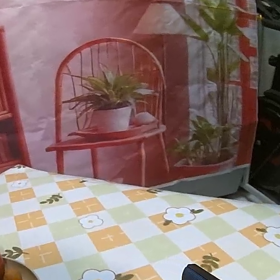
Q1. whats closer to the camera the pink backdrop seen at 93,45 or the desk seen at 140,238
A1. the desk

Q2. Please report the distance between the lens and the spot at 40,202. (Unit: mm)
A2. 534 mm

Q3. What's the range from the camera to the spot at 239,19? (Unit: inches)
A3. 44.3 in

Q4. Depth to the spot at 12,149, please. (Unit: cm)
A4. 87.8 cm

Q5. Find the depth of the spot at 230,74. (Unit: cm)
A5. 118.0 cm

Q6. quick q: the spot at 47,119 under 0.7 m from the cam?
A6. nope

